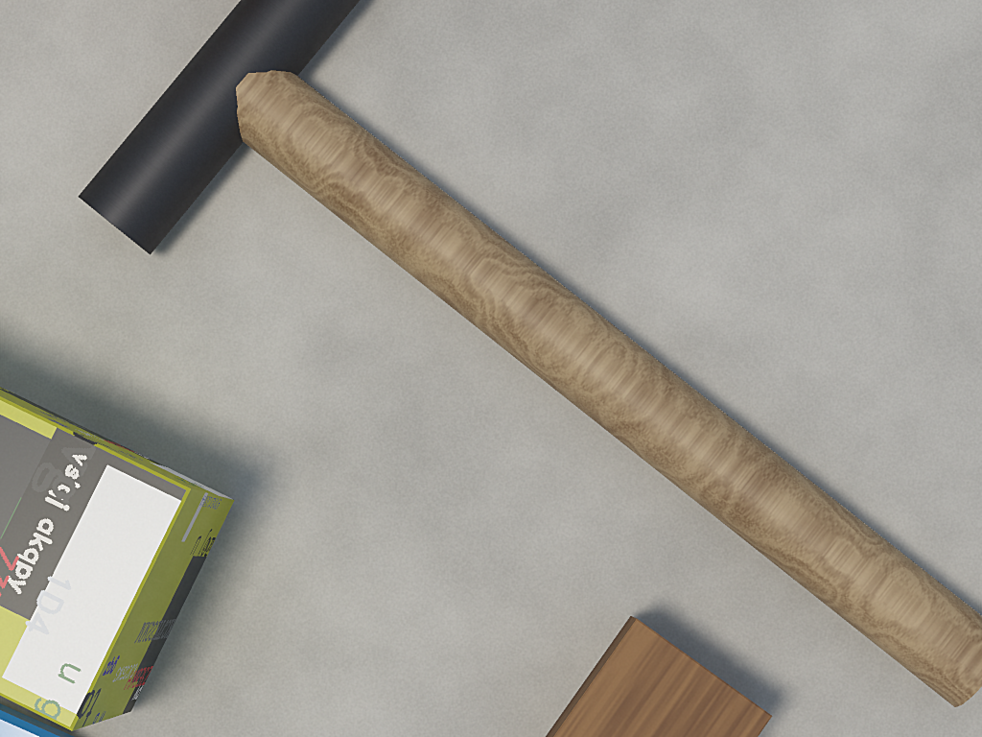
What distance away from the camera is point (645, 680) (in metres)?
0.537

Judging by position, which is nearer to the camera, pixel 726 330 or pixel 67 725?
pixel 67 725

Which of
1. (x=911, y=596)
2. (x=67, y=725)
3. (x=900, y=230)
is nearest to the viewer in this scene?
(x=67, y=725)

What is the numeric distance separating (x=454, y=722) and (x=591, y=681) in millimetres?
53

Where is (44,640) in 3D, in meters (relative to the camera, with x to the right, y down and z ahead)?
(-0.113, 0.069, 0.504)

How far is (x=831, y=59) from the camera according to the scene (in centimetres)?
59.2

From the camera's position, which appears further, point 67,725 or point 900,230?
point 900,230

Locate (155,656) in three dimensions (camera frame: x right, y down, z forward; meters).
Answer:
(-0.096, 0.083, 0.574)

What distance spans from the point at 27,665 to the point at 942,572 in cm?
25.8

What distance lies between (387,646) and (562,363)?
0.319 ft

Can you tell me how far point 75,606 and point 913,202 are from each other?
0.267m

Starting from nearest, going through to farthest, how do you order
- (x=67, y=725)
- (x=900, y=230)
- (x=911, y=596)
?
1. (x=67, y=725)
2. (x=911, y=596)
3. (x=900, y=230)

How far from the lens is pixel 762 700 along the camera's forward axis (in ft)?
1.878

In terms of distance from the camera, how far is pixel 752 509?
0.554 m

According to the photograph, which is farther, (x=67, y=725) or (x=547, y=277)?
(x=547, y=277)

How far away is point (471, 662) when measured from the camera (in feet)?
1.888

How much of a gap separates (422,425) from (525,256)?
58mm

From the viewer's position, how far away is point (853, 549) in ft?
1.809

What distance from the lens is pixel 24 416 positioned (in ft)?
1.675

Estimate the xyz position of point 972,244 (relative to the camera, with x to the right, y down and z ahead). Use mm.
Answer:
(141, -36, 585)

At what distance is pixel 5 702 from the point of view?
577 millimetres

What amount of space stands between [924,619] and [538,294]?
0.140m

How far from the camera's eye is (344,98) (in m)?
0.594
